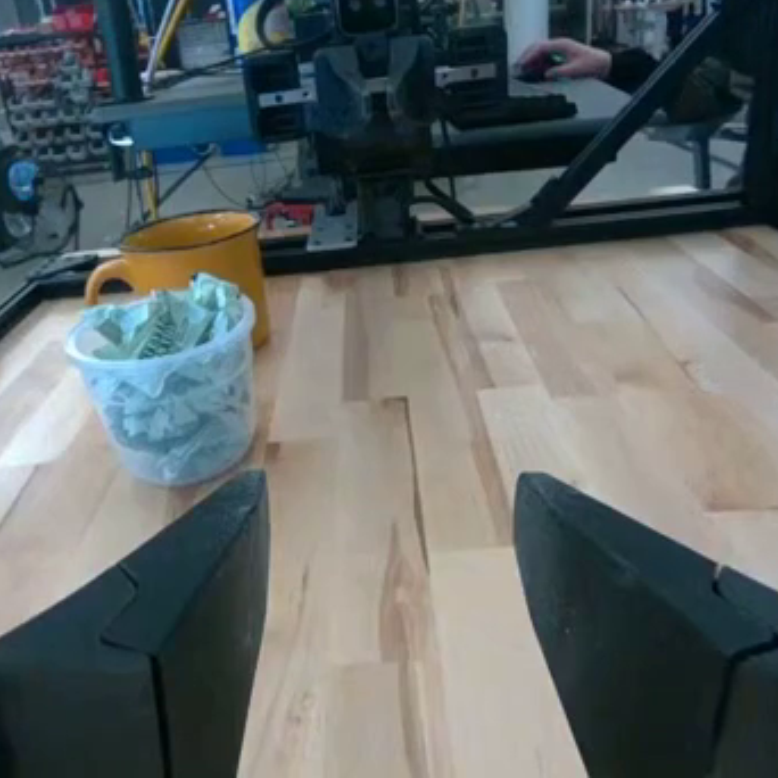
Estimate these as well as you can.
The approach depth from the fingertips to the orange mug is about 16.6in.
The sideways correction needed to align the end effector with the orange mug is 4.8in to the left.
